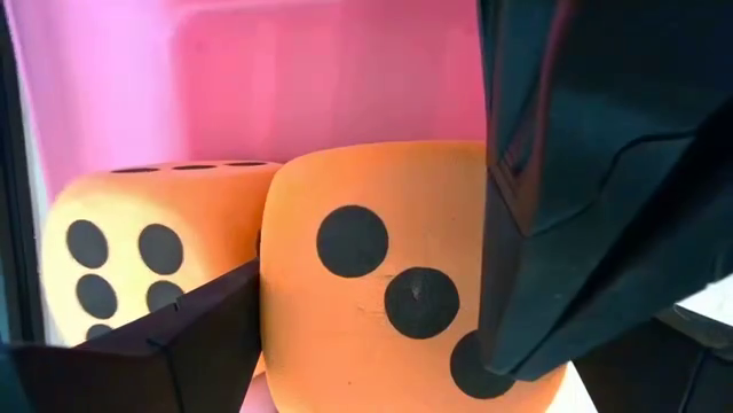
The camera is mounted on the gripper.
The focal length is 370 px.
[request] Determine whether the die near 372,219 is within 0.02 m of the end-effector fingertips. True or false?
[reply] false
